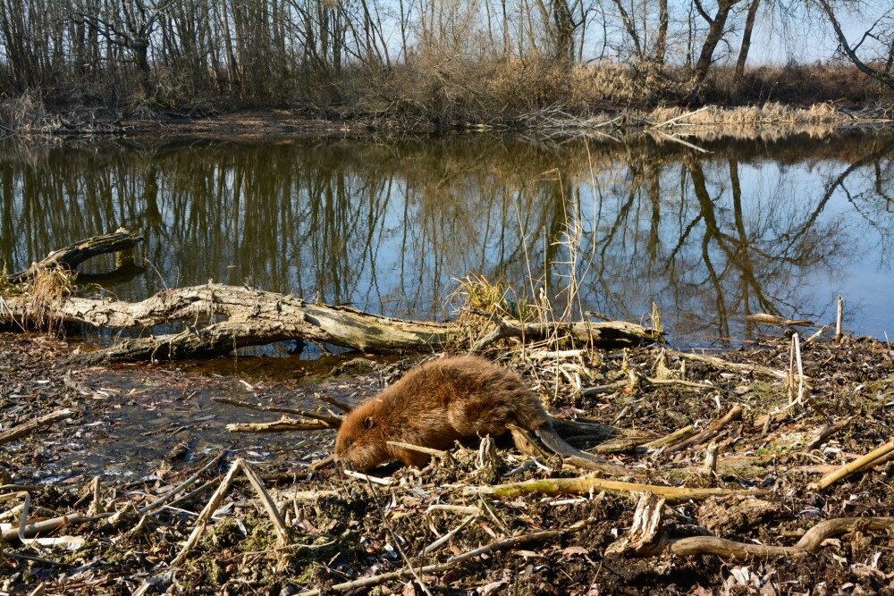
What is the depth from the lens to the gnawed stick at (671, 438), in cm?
412.1
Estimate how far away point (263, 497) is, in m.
3.00
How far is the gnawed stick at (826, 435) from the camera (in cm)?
371.1
